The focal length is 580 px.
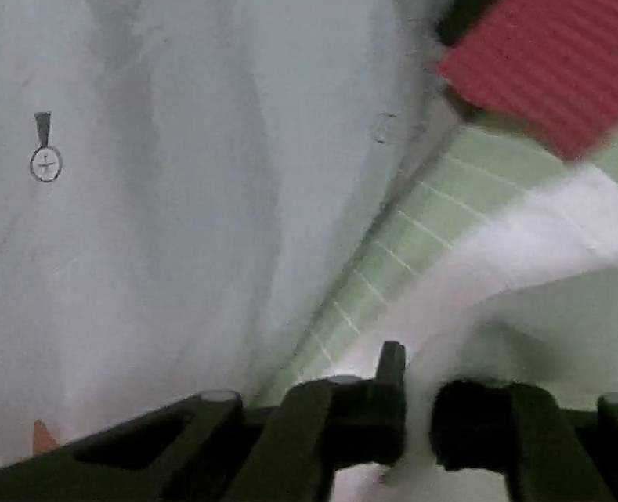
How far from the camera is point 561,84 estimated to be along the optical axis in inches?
16.48

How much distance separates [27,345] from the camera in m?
0.454

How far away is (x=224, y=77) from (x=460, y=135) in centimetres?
26.4

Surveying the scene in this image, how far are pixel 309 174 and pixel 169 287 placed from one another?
0.514ft

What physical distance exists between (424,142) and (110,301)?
13.65 inches

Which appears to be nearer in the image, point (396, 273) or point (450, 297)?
point (450, 297)

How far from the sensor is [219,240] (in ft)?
1.635

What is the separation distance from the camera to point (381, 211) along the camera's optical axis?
23.99 inches

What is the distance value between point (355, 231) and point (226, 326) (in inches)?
5.99

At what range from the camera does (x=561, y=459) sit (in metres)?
0.067

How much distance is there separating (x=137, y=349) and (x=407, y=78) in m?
0.349

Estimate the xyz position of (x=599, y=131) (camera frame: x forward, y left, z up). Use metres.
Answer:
(0.390, -0.214, 0.089)

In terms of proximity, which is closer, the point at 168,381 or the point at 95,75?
the point at 95,75

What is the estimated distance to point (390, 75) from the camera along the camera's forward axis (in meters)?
0.506

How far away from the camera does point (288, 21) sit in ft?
1.485

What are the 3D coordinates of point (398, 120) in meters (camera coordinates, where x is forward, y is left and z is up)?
(0.530, -0.082, 0.122)

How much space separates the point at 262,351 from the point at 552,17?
407 millimetres

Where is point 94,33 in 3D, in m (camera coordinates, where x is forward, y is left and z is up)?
(0.386, 0.162, 0.152)

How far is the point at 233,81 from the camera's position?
452 millimetres

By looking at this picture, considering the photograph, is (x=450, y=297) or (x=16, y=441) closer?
(x=450, y=297)

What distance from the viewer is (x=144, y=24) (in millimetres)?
401
